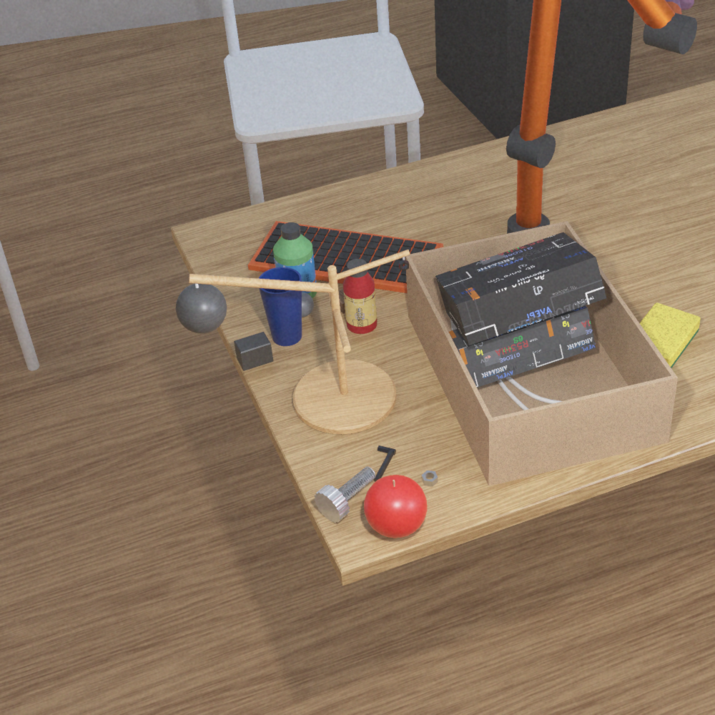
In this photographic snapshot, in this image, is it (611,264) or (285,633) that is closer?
(611,264)

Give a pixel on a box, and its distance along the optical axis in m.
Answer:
(520, 287), 1.635 m

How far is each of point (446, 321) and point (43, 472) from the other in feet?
3.76

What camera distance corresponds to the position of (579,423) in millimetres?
1610

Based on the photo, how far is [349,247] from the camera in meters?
2.05

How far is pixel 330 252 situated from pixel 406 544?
63.3cm

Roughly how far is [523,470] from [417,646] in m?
0.72

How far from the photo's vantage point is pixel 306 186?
11.253ft

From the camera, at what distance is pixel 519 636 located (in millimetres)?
2246

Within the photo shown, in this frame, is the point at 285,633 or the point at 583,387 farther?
the point at 285,633

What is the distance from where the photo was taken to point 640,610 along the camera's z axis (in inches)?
89.47

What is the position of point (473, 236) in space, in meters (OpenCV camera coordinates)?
(0.197, -0.205, 2.076)

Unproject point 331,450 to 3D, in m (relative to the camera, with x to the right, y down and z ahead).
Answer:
(-0.037, 0.130, 1.714)

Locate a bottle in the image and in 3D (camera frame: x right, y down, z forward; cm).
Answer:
(360, 299), at (0.4, -8.7, 185.6)

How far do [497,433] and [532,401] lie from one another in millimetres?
192

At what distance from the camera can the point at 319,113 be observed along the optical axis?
2.82 meters

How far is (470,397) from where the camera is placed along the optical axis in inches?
64.46

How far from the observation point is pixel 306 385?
5.901 feet
